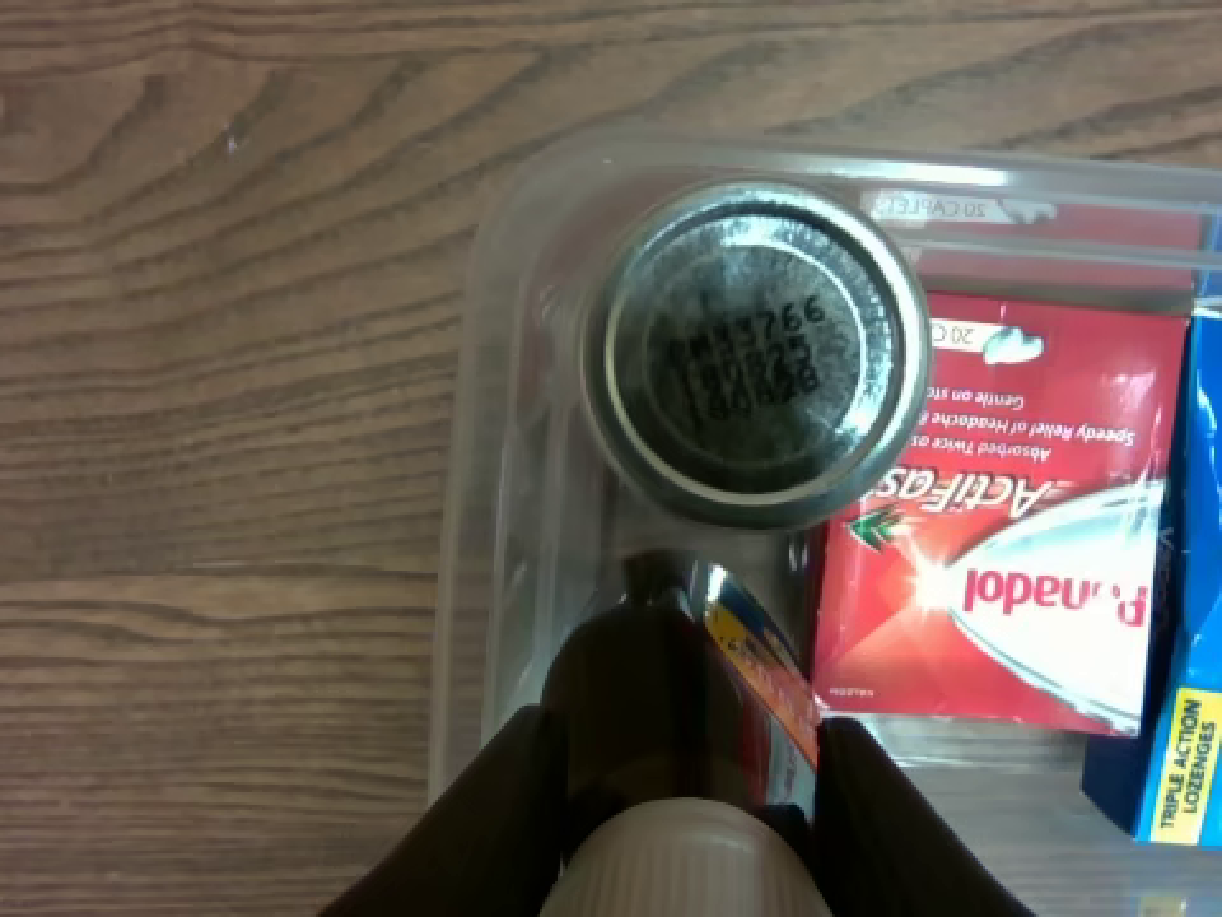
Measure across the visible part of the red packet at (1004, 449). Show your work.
Physical size ≈ 8.5 cm
Opposite edges: (973, 715), (1022, 301)
Size in the image = √((1022 − 973)² + (715 − 301)²) = 417 px
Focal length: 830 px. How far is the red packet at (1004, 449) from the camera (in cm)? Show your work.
Distance = focal length × physical size ÷ size in the image = 830 × 8.5 ÷ 417 = 16.9 cm
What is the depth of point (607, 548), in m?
0.196
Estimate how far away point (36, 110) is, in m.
0.197
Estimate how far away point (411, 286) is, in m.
0.200
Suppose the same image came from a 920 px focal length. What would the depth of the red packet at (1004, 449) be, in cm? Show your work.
Distance = focal length × physical size ÷ size in the image = 920 × 8.5 ÷ 417 = 18.8 cm
